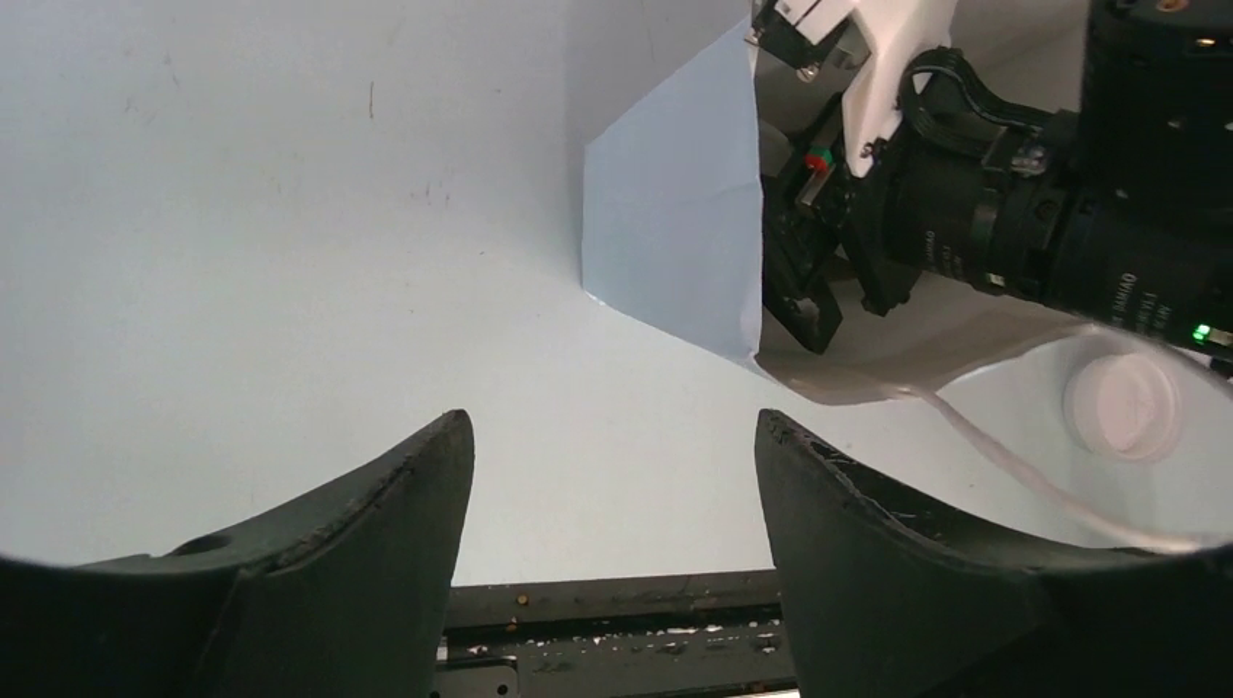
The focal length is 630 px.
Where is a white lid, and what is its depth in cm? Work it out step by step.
Position in the image: (1123, 399)
Edge pixels: (1065, 407), (1179, 407)
Span in the image = 1179 - 1065 = 114 px
Actual span: about 9.8 cm
Distance from the camera = focal length * actual span / span in the image = 630 * 9.8 / 114 = 54.2 cm
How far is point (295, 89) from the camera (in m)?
0.401
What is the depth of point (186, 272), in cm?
37.2
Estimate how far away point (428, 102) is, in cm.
42.3
